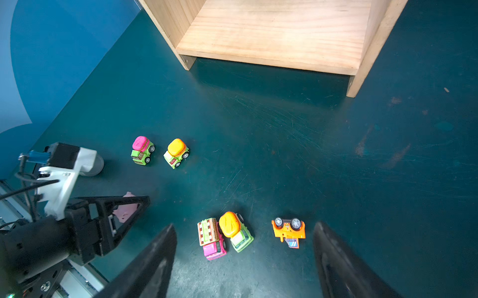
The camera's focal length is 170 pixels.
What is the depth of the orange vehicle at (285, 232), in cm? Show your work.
True size ≈ 4.0 cm
Edge pixels: (274, 232), (305, 233)
Apparent size = √((305 − 274)² + (233 − 232)²) = 31 px
Distance from the camera = focal length × true size ÷ apparent size = 170 × 4.0 ÷ 31 = 21.9 cm
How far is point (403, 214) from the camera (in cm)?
22.3
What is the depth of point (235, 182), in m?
0.296
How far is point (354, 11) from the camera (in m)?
0.303
